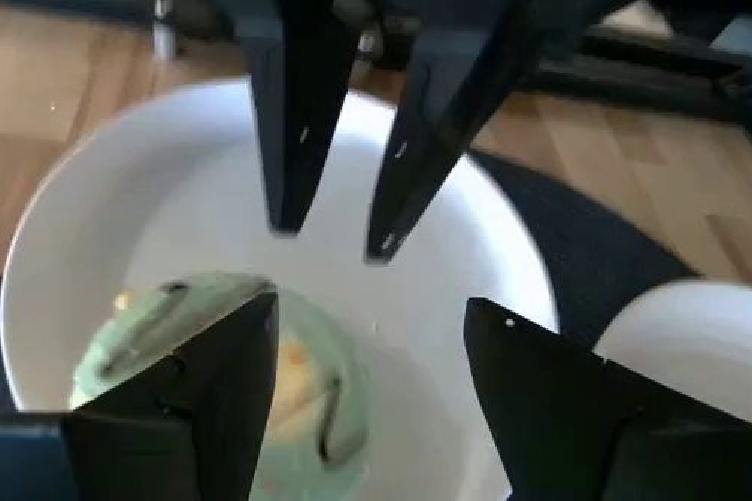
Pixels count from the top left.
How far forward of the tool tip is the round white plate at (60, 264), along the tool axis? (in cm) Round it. 4 centimeters
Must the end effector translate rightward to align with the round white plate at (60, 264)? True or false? false
